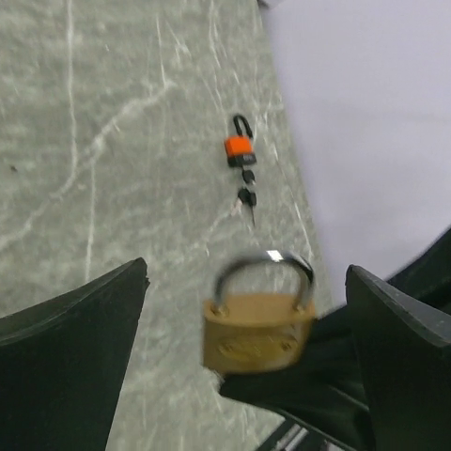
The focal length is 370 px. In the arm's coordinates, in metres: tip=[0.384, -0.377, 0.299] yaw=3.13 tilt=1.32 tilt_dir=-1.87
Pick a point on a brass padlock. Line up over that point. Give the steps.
Brass padlock: at (258, 327)
Going straight down, the gripper lands at: (22, 308)
Gap right in the picture ≈ -0.015 m (measured parallel to the ground, though from here the point appears right of the landing spot)
Gap up in the picture ≈ -0.023 m
Picture right, in the arm's axes = (cos(yaw), sin(yaw)) = (cos(3.13), sin(3.13)) = (-1.000, 0.012)
Picture up, in the arm's axes = (-sin(yaw), cos(yaw)) = (-0.012, -1.000)
Move = gap right × picture right + gap up × picture up = -0.015 × (-1.000, 0.012) + (-0.023) × (-0.012, -1.000) = (0.015, 0.023) m
New position = tip + move = (0.384, -0.377) + (0.015, 0.023) = (0.399, -0.354) m
Distance to move = √(0.015² + 0.023²) = 0.027 m
Lined up before the move (within 0.02 m)? 0.027 ≥ 0.02, so no
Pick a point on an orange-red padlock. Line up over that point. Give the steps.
Orange-red padlock: at (237, 146)
Going straight down, the gripper lands at: (22, 308)
Gap right in the picture ≈ 0.224 m
Gap up in the picture ≈ 0.252 m
Picture right, in the arm's axes = (cos(yaw), sin(yaw)) = (cos(3.13), sin(3.13)) = (-1.000, 0.012)
Picture up, in the arm's axes = (-sin(yaw), cos(yaw)) = (-0.012, -1.000)
Move = gap right × picture right + gap up × picture up = 0.224 × (-1.000, 0.012) + 0.252 × (-0.012, -1.000) = (-0.227, -0.249) m
New position = tip + move = (0.384, -0.377) + (-0.227, -0.249) = (0.157, -0.626) m
Distance to move = √((-0.227)² + (-0.249)²) = 0.337 m
Lined up before the move (within 0.02 m)? 0.337 ≥ 0.02, so no
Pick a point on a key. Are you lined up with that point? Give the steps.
Key: at (246, 194)
Going straight down, the gripper lands at: (22, 308)
Gap right in the picture ≈ 0.262 m
Gap up in the picture ≈ 0.191 m
Picture right, in the arm's axes = (cos(yaw), sin(yaw)) = (cos(3.13), sin(3.13)) = (-1.000, 0.012)
Picture up, in the arm's axes = (-sin(yaw), cos(yaw)) = (-0.012, -1.000)
Move = gap right × picture right + gap up × picture up = 0.262 × (-1.000, 0.012) + 0.191 × (-0.012, -1.000) = (-0.264, -0.188) m
New position = tip + move = (0.384, -0.377) + (-0.264, -0.188) = (0.120, -0.565) m
Distance to move = √((-0.264)² + (-0.188)²) = 0.324 m
Lined up (within 0.02 m)? 0.324 ≥ 0.02, so no
